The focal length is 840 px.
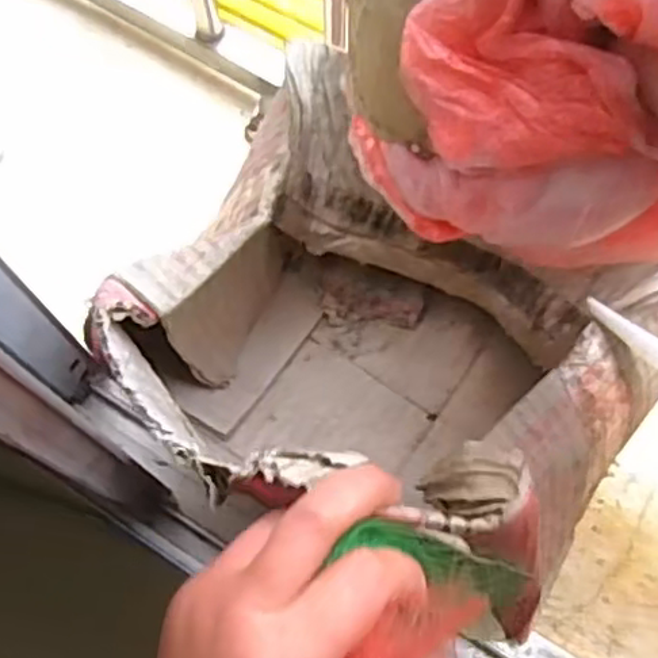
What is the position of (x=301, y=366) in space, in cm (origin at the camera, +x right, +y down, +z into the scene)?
(-1.6, 2.1, 47.1)

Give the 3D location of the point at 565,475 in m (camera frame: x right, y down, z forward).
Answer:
(0.108, 0.068, 0.381)

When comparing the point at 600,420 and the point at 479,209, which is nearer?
the point at 479,209

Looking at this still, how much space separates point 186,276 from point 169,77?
26.1cm

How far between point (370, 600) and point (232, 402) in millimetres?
195

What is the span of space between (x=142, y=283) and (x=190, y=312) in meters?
0.078

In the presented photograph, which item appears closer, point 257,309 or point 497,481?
point 497,481

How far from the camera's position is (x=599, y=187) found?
0.941 ft

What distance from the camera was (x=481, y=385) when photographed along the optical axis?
1.551ft

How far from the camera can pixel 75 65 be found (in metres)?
0.586

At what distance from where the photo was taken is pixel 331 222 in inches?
17.84

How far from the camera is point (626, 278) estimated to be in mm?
421

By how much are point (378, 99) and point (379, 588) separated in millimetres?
165

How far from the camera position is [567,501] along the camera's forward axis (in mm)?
395

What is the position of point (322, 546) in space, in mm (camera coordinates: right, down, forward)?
(-2, 73, 280)

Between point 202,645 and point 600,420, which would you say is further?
point 600,420

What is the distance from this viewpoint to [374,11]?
0.906 feet

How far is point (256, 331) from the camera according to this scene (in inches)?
18.59

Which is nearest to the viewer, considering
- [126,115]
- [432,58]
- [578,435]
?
[432,58]

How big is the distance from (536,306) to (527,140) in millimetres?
209

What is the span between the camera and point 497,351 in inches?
19.20

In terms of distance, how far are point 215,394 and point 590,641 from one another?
0.765 ft

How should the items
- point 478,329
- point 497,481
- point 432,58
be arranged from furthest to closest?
point 478,329 → point 497,481 → point 432,58
